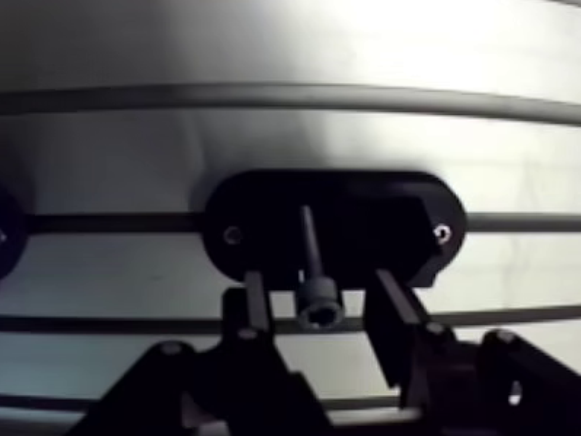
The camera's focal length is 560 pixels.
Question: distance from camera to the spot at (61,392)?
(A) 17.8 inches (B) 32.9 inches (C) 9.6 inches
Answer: C

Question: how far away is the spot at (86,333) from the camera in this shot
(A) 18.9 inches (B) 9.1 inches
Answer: B

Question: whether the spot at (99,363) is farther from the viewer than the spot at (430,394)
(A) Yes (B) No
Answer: A

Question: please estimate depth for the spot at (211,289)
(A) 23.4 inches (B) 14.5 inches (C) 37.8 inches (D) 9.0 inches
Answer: D

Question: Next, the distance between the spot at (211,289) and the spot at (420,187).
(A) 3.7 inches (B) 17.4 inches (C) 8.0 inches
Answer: A

